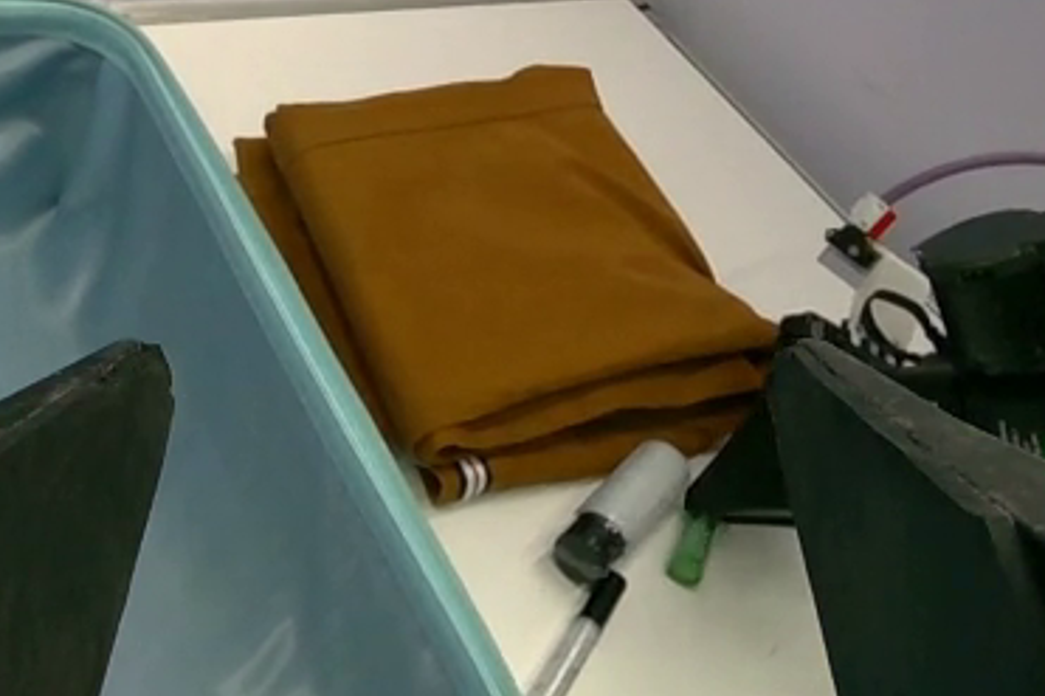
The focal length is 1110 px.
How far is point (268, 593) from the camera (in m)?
0.444
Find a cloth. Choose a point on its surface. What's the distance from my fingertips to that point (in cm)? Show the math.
Where the fingertips would meet: at (465, 341), depth ≈ 14.9 cm
Cloth: at (522, 311), depth ≈ 58.9 cm
Ahead = object depth - fingertip depth = 58.9 - 14.9 = 44.0 cm
Right of the fingertips ≈ 1.3 cm
Down from the fingertips ≈ 3.2 cm
Straight-line distance = sqrt(ahead^2 + right^2 + down^2) = sqrt(44.0^2 + 1.3^2 + 3.2^2) = 44.1 cm
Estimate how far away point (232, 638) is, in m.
0.441
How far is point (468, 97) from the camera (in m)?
0.702
